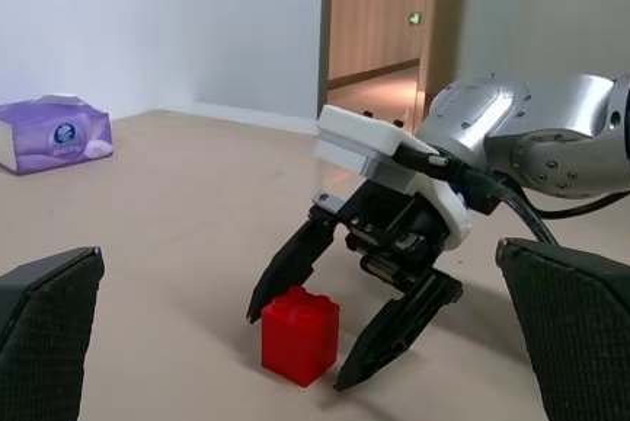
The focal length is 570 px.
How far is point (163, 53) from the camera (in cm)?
92.4
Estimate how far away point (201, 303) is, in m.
0.379
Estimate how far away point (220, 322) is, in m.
0.359
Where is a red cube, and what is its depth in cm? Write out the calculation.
Location: (298, 321)
Edge pixels: (300, 287), (300, 385)
Span in pixels = 385 − 287 = 98 px
Real span ≈ 5.2 cm
Distance from the camera = focal length × real span ÷ span in pixels = 570 × 5.2 ÷ 98 = 30.2 cm
